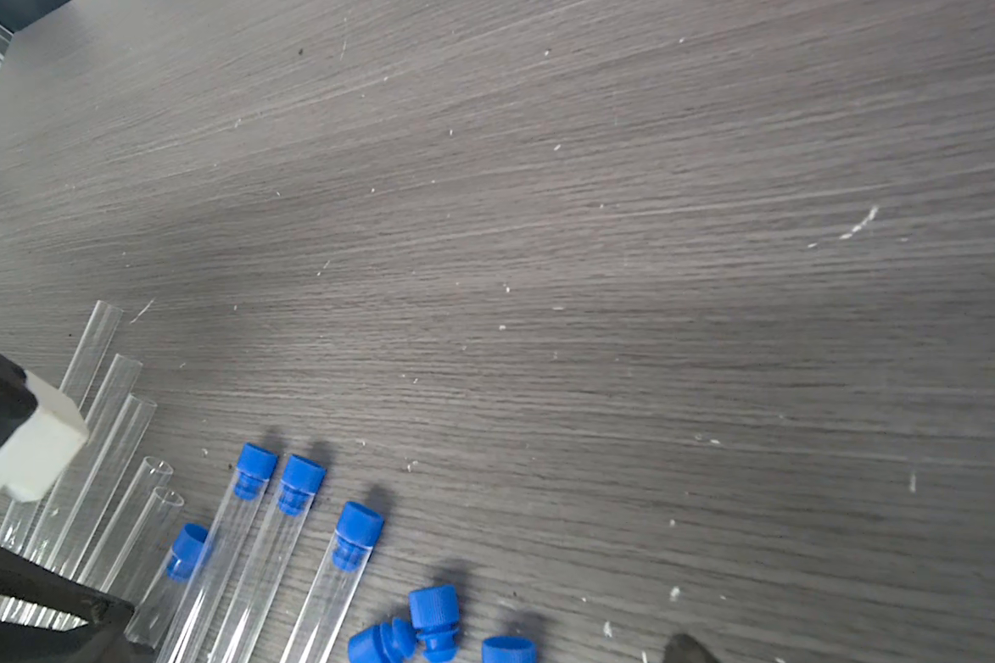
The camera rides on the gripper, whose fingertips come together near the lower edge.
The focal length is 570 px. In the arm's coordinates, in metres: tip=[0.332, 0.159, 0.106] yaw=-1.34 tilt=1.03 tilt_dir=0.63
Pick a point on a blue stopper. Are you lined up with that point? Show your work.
Blue stopper: at (506, 652)
Going straight down, the gripper lands at: (591, 644)
Offset right in the picture ≈ -0.021 m
Offset up in the picture ≈ -0.002 m
Picture right, in the arm's axes = (cos(yaw), sin(yaw)) = (cos(-1.34), sin(-1.34)) = (0.229, -0.973)
Picture up, in the arm's axes = (-sin(yaw), cos(yaw)) = (0.973, 0.229)
Move = offset right * picture right + offset up * picture up = -0.021 * (0.229, -0.973) + (-0.002) * (0.973, 0.229) = (-0.007, 0.020) m
Target = tip + move = (0.332, 0.159) + (-0.007, 0.020) = (0.325, 0.179) m
Length of the move = sqrt((-0.007)^2 + 0.020^2) = 0.021 m
Lined up (within 0.02 m)? 0.021 >= 0.02, so no
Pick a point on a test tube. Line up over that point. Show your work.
Test tube: at (360, 525)
Going straight down, the gripper lands at: (591, 644)
Offset right in the picture ≈ -0.076 m
Offset up in the picture ≈ 0.034 m
Picture right, in the arm's axes = (cos(yaw), sin(yaw)) = (cos(-1.34), sin(-1.34)) = (0.229, -0.973)
Picture up, in the arm's axes = (-sin(yaw), cos(yaw)) = (0.973, 0.229)
Move = offset right * picture right + offset up * picture up = -0.076 * (0.229, -0.973) + 0.034 * (0.973, 0.229) = (0.016, 0.082) m
Target = tip + move = (0.332, 0.159) + (0.016, 0.082) = (0.348, 0.241) m
Length of the move = sqrt(0.016^2 + 0.082^2) = 0.084 m
Lined up before the move (within 0.02 m)? 0.084 >= 0.02, so no
